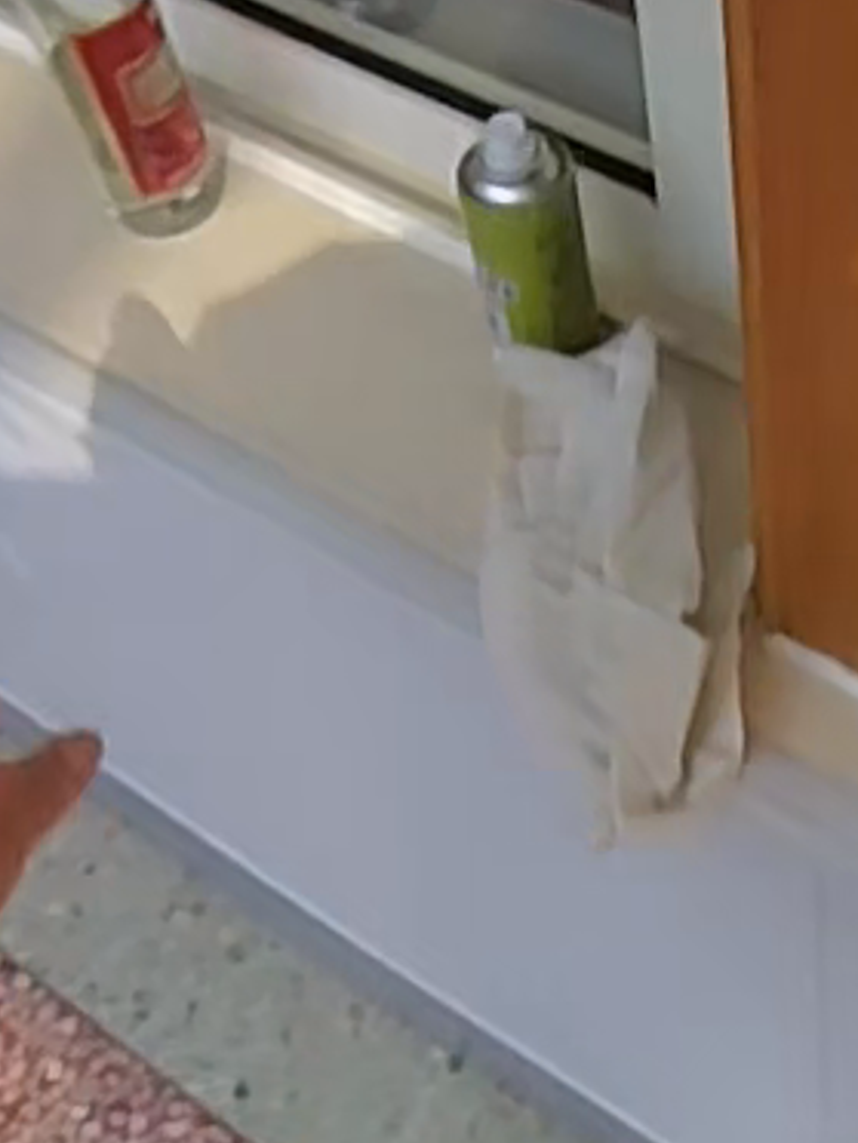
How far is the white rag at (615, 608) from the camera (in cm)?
74.0
